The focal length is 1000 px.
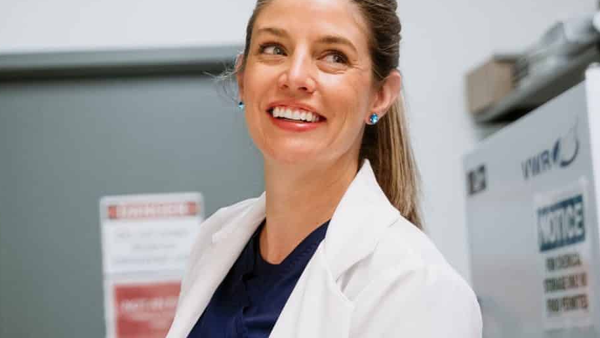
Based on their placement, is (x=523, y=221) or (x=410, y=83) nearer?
(x=523, y=221)

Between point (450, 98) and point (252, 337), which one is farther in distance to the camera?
point (450, 98)

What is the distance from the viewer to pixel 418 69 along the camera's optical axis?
305 cm

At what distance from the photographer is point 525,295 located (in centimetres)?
179

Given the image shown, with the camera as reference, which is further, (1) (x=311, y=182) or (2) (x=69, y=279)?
(2) (x=69, y=279)

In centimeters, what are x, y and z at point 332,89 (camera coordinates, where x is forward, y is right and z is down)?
(103, 3, -8)

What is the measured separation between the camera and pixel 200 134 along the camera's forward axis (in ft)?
9.99

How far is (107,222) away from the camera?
295 centimetres

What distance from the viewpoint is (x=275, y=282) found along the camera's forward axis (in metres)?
1.11

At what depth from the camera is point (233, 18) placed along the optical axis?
9.95 feet

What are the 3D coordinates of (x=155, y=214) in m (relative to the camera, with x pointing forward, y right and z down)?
(2.97, -0.43, 0.14)

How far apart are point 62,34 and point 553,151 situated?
1.77 m

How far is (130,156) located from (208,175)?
9.6 inches

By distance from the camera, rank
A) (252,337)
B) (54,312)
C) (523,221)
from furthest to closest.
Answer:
(54,312), (523,221), (252,337)

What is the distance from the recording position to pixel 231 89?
135 centimetres

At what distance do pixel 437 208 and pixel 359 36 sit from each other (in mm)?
1999

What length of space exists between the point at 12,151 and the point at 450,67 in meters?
1.35

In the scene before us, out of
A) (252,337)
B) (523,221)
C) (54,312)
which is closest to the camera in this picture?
(252,337)

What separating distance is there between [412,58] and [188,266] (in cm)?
192

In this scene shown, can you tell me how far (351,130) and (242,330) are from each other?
0.80ft

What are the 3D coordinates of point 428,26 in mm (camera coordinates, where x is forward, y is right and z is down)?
(3078, 389, -433)

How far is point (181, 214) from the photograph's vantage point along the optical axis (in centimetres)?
299

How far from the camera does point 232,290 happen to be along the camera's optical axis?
3.80 feet
